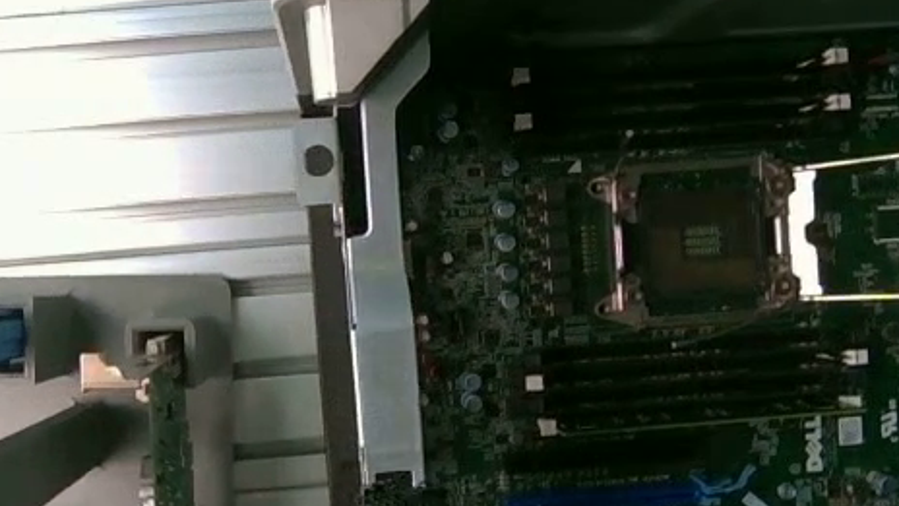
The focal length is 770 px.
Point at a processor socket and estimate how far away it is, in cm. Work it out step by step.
Pixel: (698, 227)
Edges: (609, 247), (788, 235)
Size in pixels = sqrt((788 - 609)^2 + (247 - 235)^2) = 179 px
Real size: about 8.4 cm
Distance = focal length * real size / size in pixels = 770 * 8.4 / 179 = 36.1 cm
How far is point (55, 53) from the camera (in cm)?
36.5
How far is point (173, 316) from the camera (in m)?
0.366
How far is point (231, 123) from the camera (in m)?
0.366
